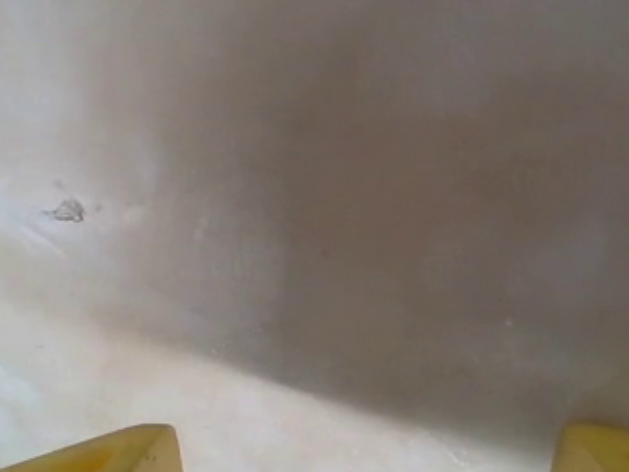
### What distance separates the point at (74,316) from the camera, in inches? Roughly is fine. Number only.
5

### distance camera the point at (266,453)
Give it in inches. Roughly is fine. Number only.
4

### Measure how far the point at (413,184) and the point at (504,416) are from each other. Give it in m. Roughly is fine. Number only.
0.03

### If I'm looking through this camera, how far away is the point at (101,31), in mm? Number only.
98

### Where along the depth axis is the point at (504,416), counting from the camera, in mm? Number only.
94

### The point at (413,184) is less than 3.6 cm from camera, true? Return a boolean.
False

